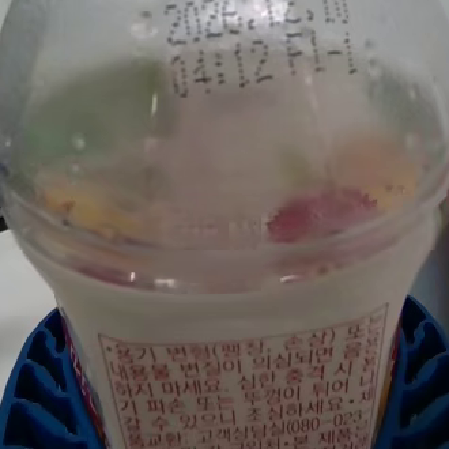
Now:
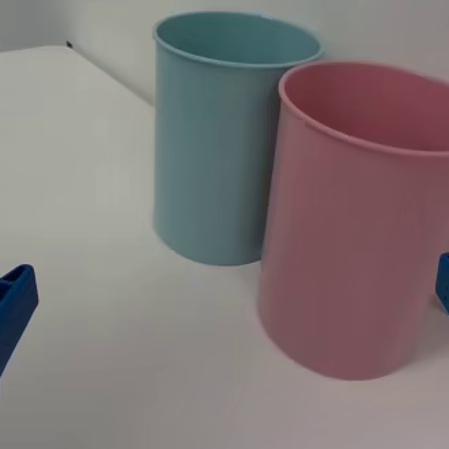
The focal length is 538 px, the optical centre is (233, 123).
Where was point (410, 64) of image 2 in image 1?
out of view
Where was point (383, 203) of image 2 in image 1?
out of view
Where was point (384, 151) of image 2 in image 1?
out of view
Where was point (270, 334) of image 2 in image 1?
out of view
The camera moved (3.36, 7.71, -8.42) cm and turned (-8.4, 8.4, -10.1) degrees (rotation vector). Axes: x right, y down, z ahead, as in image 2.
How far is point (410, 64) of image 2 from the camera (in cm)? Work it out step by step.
Match in image 1: out of view, so can't triangulate
Estimated depth ~ 49.0 cm
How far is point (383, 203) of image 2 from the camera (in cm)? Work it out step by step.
Match in image 1: out of view, so can't triangulate
Estimated depth ~ 35.6 cm
